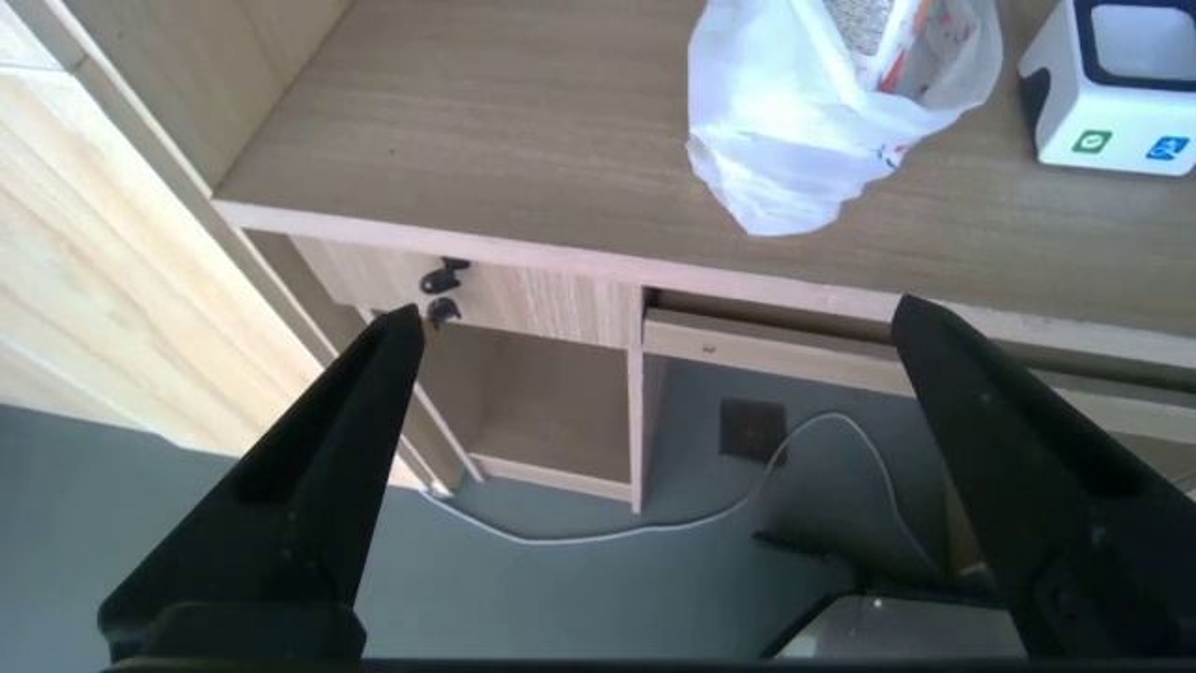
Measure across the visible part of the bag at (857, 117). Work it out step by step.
True size ≈ 14.9 cm
Endpoints: (690, 117), (957, 117)
Size in the image = 957 - 690 = 267 px
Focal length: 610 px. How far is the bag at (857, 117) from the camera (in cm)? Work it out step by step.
Distance = focal length · true size / size in the image = 610 · 14.9 / 267 = 34.0 cm
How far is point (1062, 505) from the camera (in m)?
0.083
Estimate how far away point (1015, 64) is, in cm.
49.2
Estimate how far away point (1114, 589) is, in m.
0.074
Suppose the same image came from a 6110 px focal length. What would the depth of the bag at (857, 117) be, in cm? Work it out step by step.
Distance = focal length · true size / size in the image = 6110 · 14.9 / 267 = 341.0 cm
